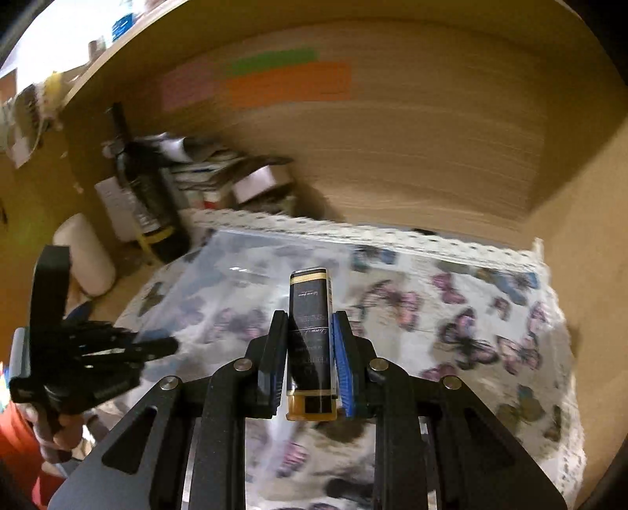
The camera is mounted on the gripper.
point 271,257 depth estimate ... 34.7 cm
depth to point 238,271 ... 33.7 cm
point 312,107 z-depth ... 32.2 cm
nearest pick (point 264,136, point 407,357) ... Point 407,357
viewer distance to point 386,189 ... 37.6 cm
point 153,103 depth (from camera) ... 37.2 cm
